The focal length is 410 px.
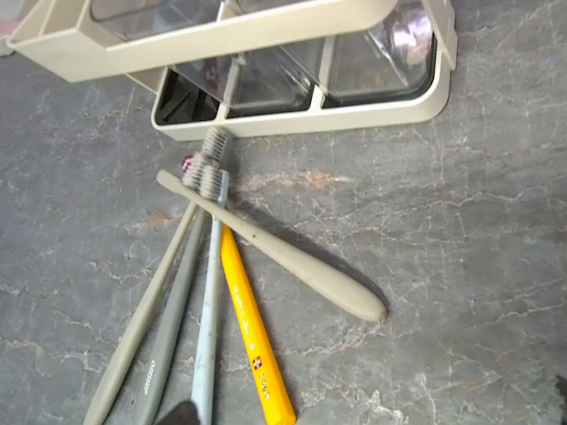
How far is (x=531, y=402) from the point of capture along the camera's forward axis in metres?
0.162

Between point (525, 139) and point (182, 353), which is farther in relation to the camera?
point (182, 353)

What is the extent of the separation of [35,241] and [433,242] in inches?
14.15

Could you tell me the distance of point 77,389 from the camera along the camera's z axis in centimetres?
33.3

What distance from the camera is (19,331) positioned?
1.293 feet

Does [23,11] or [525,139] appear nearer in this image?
[525,139]

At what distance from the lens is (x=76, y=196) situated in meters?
0.406

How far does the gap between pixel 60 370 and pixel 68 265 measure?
0.249ft

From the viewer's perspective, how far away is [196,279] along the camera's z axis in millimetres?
297

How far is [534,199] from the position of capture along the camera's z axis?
0.180 m

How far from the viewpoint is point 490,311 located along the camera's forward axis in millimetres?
180

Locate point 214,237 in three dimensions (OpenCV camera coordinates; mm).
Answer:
(-41, 14, 284)

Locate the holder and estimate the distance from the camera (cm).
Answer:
(231,22), 18.5 cm

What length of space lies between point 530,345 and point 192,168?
0.725 ft

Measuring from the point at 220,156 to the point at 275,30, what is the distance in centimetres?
12.9

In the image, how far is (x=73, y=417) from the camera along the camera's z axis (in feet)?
1.076

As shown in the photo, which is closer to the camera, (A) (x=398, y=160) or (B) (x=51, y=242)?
(A) (x=398, y=160)

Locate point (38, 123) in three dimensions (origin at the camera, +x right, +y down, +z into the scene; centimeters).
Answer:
(-24.2, -8.8, 48.7)
